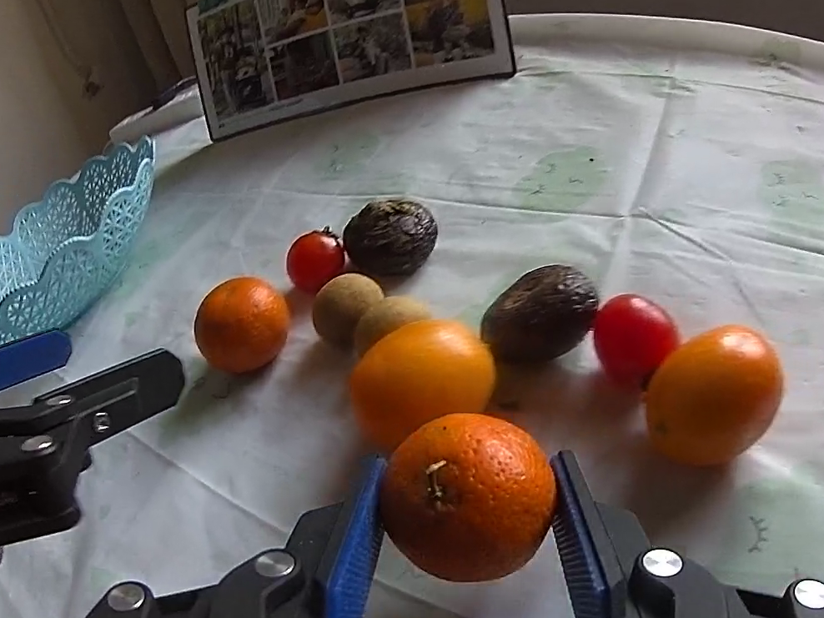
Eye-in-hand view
(1) With scissors working down from the picture's top, which of the smooth orange at pixel [429, 369] or the small orange at pixel [470, 486] do they reach first?
Solution: the smooth orange
(2) Moving sideways, through which edge could the light blue lattice basket at pixel [67, 261] leave the frame after the shorter trip: left or right?
Solution: left
(3) After setting the jaws for the clipped photo board at pixel [400, 12] and then reaching for the small orange at pixel [470, 486], is the jaw gap too wide or too narrow?
Solution: too wide
